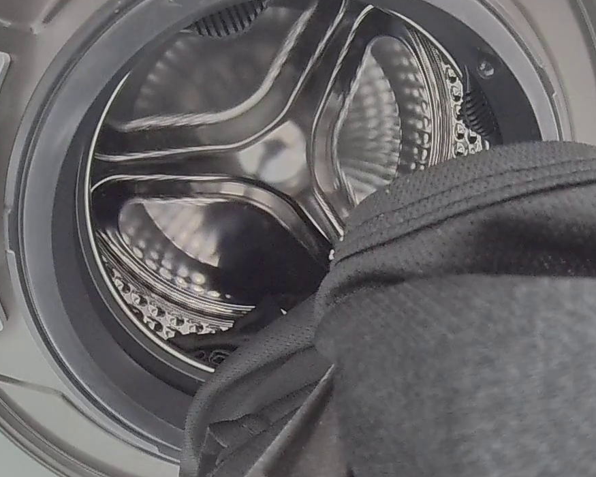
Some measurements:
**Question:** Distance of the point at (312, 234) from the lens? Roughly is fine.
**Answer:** roughly 49 cm

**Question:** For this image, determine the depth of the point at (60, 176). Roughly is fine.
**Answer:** roughly 14 cm

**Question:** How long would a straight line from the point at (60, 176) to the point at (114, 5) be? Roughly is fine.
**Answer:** roughly 7 cm

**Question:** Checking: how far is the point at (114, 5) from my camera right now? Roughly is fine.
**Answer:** roughly 11 cm

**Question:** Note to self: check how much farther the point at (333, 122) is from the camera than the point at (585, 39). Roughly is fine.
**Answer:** roughly 28 cm

